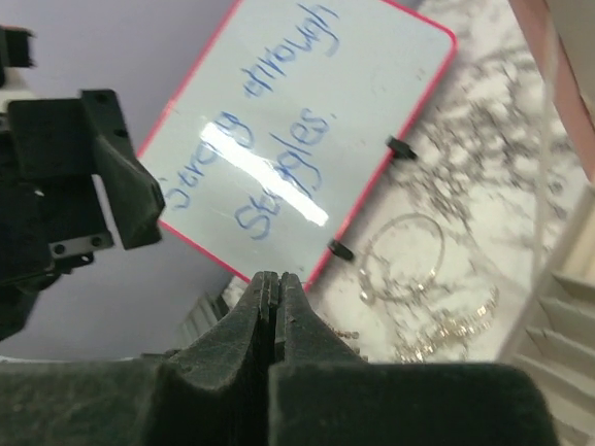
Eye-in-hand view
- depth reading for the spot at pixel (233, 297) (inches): 29.5
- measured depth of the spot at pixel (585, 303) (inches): 11.2
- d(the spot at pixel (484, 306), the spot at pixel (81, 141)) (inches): 13.8
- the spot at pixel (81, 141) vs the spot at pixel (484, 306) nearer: spot at pixel (81, 141)
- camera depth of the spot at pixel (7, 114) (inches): 9.7
